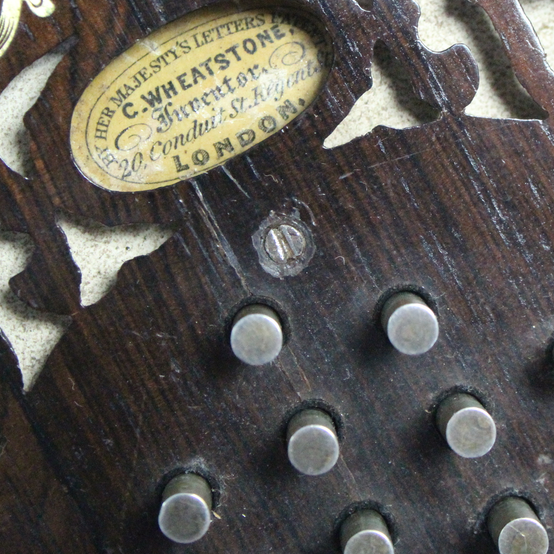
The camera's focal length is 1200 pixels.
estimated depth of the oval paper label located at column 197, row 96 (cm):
11.2
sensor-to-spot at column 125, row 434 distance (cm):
11.3
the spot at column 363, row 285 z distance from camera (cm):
11.3
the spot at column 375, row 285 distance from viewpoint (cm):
11.3
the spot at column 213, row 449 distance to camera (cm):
11.4
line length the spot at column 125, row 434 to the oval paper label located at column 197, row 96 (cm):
3.2
